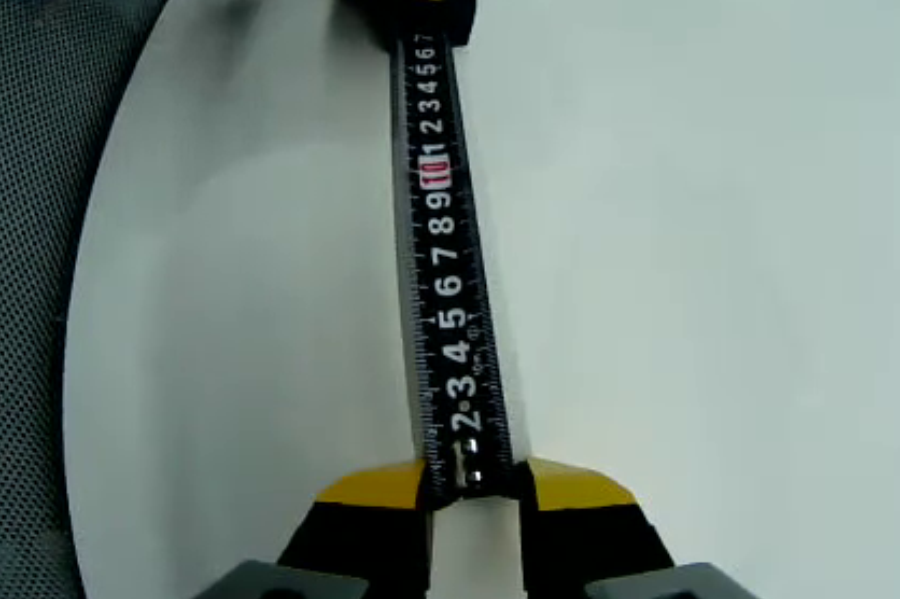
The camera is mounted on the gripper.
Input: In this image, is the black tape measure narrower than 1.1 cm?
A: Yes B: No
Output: B: No
